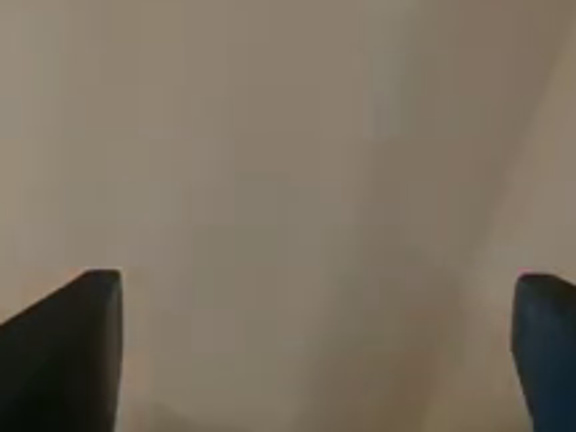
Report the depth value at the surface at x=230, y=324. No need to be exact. About 24cm
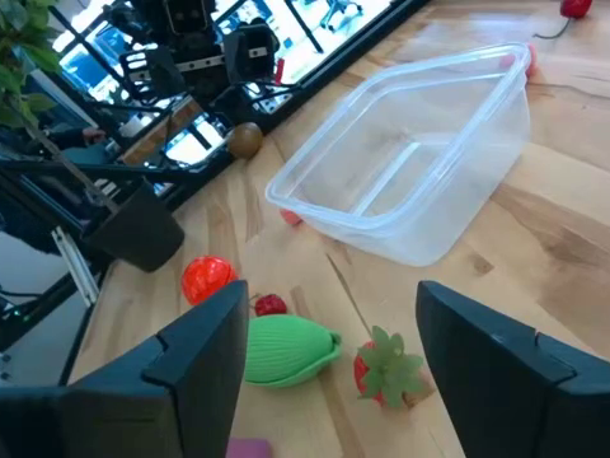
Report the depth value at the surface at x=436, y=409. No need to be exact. About 20cm
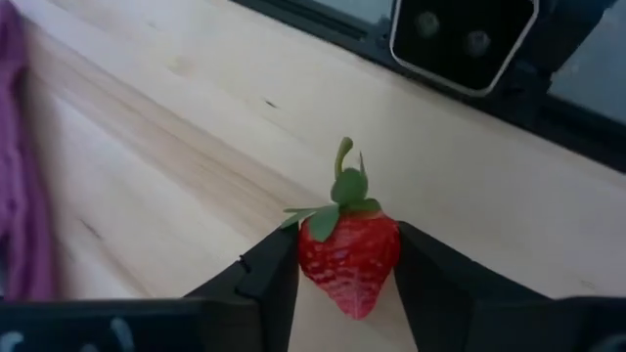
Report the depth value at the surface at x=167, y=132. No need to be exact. About 15cm
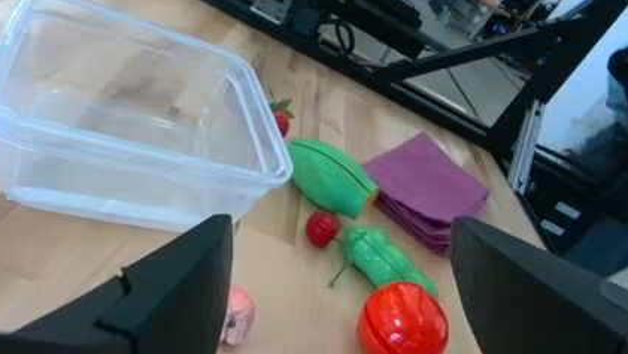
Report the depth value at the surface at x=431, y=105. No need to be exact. About 78cm
